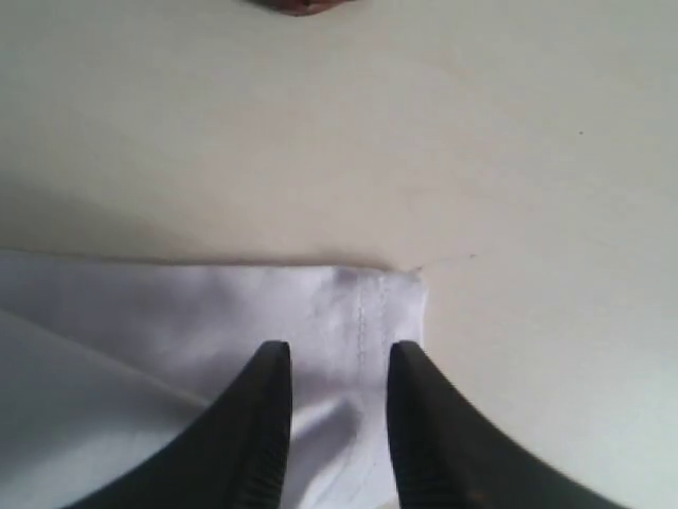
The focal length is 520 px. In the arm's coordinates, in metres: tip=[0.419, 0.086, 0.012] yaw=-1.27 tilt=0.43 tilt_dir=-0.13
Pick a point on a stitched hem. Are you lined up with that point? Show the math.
Stitched hem: at (366, 308)
Going straight down, the gripper lands at: (312, 348)
Offset right in the image ≈ 0.016 m
Offset up in the image ≈ 0.011 m
Image right, in the arm's axes = (cos(yaw), sin(yaw)) = (cos(-1.27), sin(-1.27)) = (0.296, -0.955)
Image up, in the arm's axes = (-sin(yaw), cos(yaw)) = (0.955, 0.296)
Move = offset right × image right + offset up × image up = 0.016 × (0.296, -0.955) + 0.011 × (0.955, 0.296) = (0.015, -0.012) m
New position = tip + move = (0.419, 0.086) + (0.015, -0.012) = (0.434, 0.074) m
Distance to move = √(0.015² + (-0.012)²) = 0.019 m
Lined up (within 0.02 m)? 0.019 < 0.02, so yes
